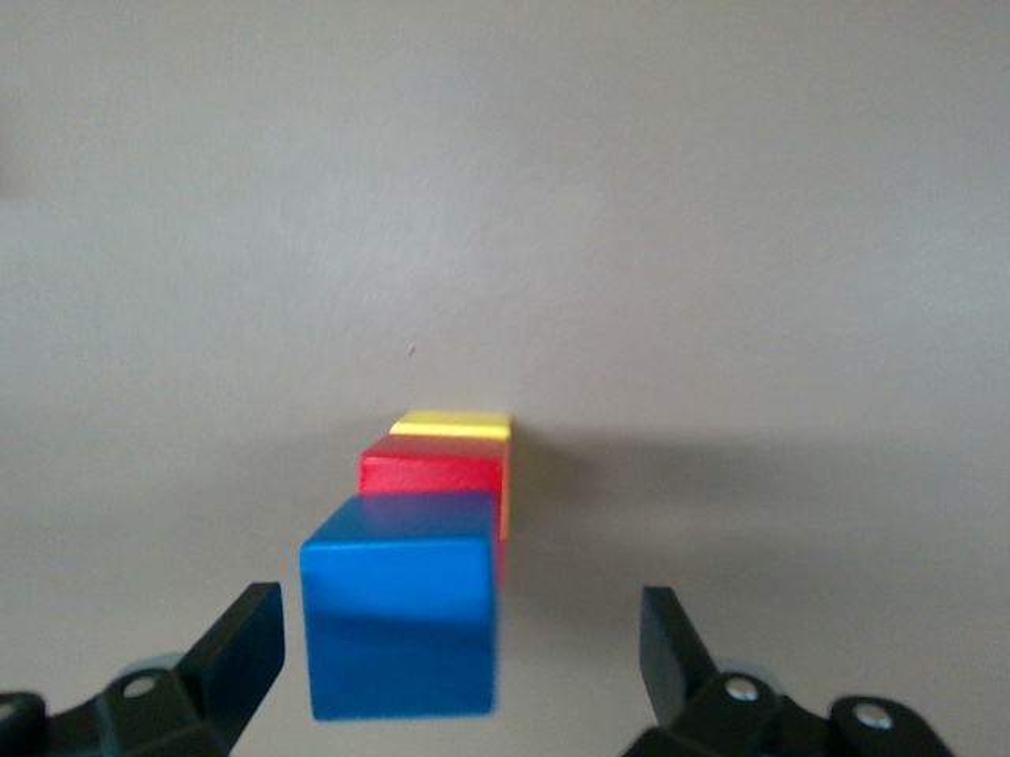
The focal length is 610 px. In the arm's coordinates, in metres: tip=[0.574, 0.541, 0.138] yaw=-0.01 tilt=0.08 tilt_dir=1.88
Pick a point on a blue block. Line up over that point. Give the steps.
Blue block: at (398, 568)
Where the gripper would land: (468, 603)
Offset right in the image ≈ -0.016 m
Offset up in the image ≈ 0.015 m
Image right, in the arm's axes = (cos(yaw), sin(yaw)) = (cos(-0.01), sin(-0.01)) = (1.000, -0.010)
Image up, in the arm's axes = (-sin(yaw), cos(yaw)) = (0.010, 1.000)
Move = offset right · image right + offset up · image up = -0.016 · (1.000, -0.010) + 0.015 · (0.010, 1.000) = (-0.016, 0.015) m
New position = tip + move = (0.574, 0.541) + (-0.016, 0.015) = (0.558, 0.556) m
Length of the move = √((-0.016)² + 0.015²) = 0.022 m
Lined up before moving (within 0.02 m)? 0.022 ≥ 0.02, so no
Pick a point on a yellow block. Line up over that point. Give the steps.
Yellow block: at (418, 421)
Where the gripper would land: (468, 603)
Offset right in the image ≈ -0.030 m
Offset up in the image ≈ 0.038 m
Image right, in the arm's axes = (cos(yaw), sin(yaw)) = (cos(-0.01), sin(-0.01)) = (1.000, -0.010)
Image up, in the arm's axes = (-sin(yaw), cos(yaw)) = (0.010, 1.000)
Move = offset right · image right + offset up · image up = -0.030 · (1.000, -0.010) + 0.038 · (0.010, 1.000) = (-0.030, 0.038) m
New position = tip + move = (0.574, 0.541) + (-0.030, 0.038) = (0.544, 0.579) m
Length of the move = √((-0.030)² + 0.038²) = 0.048 m
Lined up before moving (within 0.02 m)? 0.048 ≥ 0.02, so no
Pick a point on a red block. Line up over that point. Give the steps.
Red block: at (398, 464)
Where the gripper would land: (468, 603)
Offset right in the image ≈ -0.027 m
Offset up in the image ≈ 0.030 m
Image right, in the arm's axes = (cos(yaw), sin(yaw)) = (cos(-0.01), sin(-0.01)) = (1.000, -0.010)
Image up, in the arm's axes = (-sin(yaw), cos(yaw)) = (0.010, 1.000)
Move = offset right · image right + offset up · image up = -0.027 · (1.000, -0.010) + 0.030 · (0.010, 1.000) = (-0.027, 0.030) m
New position = tip + move = (0.574, 0.541) + (-0.027, 0.030) = (0.547, 0.571) m
Length of the move = √((-0.027)² + 0.030²) = 0.040 m
Lined up before moving (within 0.02 m)? 0.040 ≥ 0.02, so no
